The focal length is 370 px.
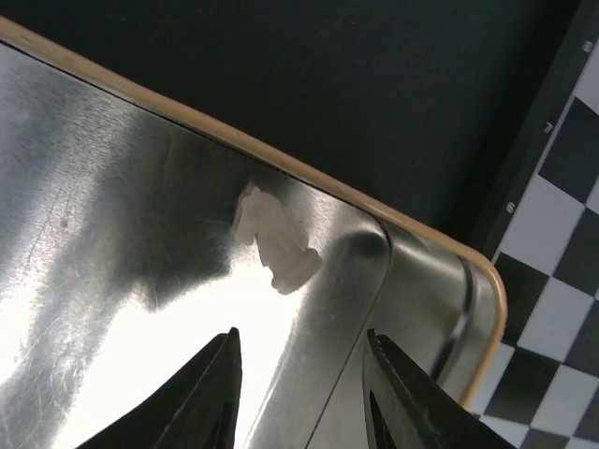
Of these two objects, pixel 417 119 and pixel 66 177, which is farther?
pixel 417 119

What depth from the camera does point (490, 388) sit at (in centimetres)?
14.8

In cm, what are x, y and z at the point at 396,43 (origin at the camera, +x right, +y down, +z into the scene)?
(3.2, -6.2, 12.3)

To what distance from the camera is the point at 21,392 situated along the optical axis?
10.7 centimetres

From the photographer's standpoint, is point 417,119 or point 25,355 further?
point 417,119

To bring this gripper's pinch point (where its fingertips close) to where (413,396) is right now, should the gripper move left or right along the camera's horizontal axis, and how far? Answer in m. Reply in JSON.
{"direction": "right", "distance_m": 0.018}

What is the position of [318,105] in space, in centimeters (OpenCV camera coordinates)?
(0.6, -4.0, 11.9)

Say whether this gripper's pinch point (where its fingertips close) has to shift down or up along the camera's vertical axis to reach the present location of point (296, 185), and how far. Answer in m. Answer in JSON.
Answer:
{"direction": "up", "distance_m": 0.046}

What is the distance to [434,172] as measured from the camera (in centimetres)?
13.7

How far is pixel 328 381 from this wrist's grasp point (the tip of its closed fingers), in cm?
4.9

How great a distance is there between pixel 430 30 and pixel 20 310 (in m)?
0.156

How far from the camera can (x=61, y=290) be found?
4.12 inches

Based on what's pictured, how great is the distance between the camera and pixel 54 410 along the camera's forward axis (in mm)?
110

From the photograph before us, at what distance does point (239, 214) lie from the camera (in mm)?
115

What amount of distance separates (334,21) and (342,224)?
65mm

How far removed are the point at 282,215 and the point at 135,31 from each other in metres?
0.066

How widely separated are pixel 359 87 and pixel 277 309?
8.0cm

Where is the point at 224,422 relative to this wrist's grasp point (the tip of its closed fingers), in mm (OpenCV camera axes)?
(-18, 10, -15)

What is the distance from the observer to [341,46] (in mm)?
118

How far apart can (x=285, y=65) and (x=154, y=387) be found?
0.364 ft

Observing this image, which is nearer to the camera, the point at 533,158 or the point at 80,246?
the point at 80,246

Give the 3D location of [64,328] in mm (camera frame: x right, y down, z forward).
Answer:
(-70, 30, 107)

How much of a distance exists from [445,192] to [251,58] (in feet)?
0.280

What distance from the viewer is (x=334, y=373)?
137mm

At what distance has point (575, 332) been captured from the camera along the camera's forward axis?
0.158m
